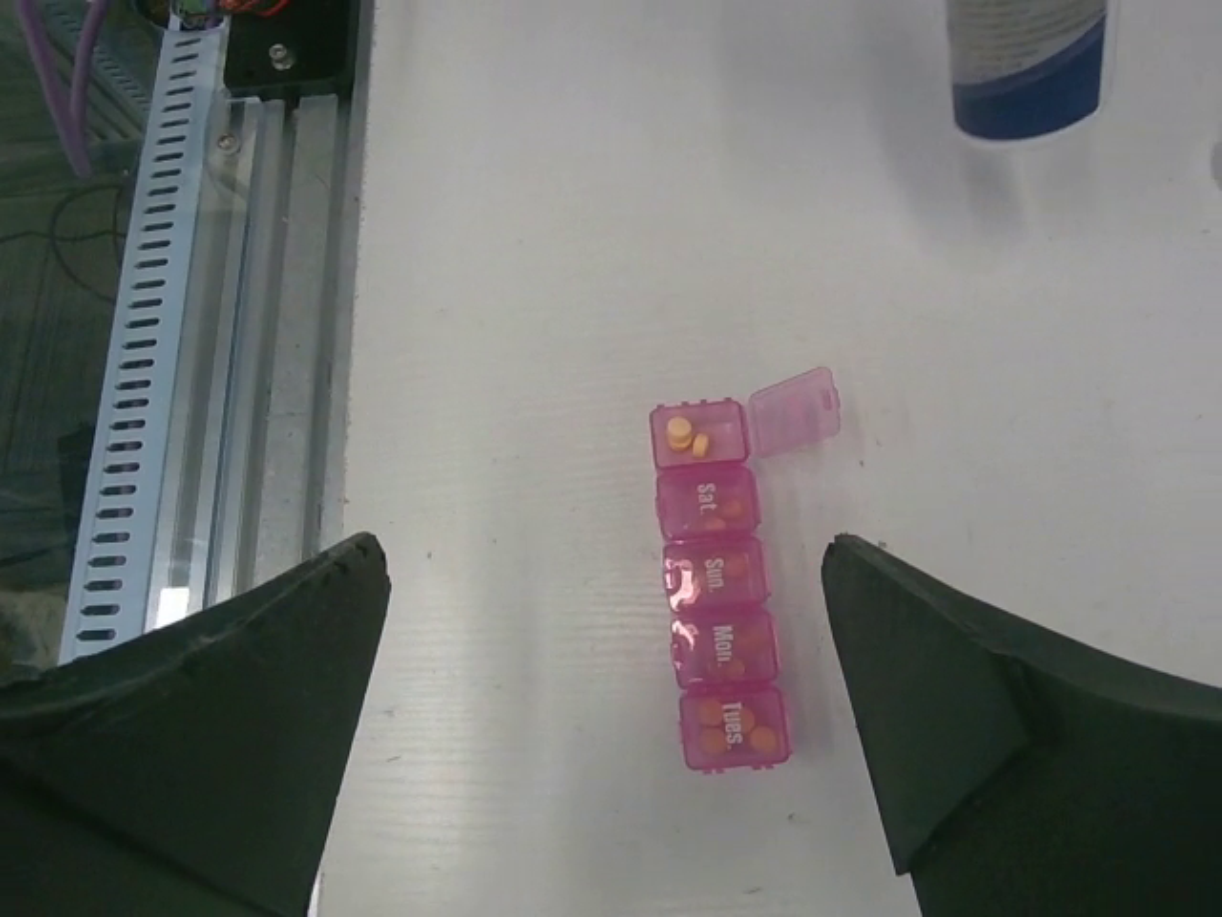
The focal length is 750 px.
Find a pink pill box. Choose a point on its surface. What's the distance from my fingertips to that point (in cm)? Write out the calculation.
Where the fingertips would meet: at (606, 552), depth ≈ 14.9 cm
Pink pill box: at (732, 726), depth ≈ 26.8 cm
Ahead = object depth - fingertip depth = 26.8 - 14.9 = 11.9 cm
Right of the fingertips ≈ 4.4 cm
Down from the fingertips ≈ 7.8 cm
Straight-line distance = sqrt(ahead^2 + right^2 + down^2) = sqrt(11.9^2 + 4.4^2 + 7.8^2) = 14.9 cm
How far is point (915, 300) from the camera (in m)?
0.33
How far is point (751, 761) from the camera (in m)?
0.27
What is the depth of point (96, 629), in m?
0.33
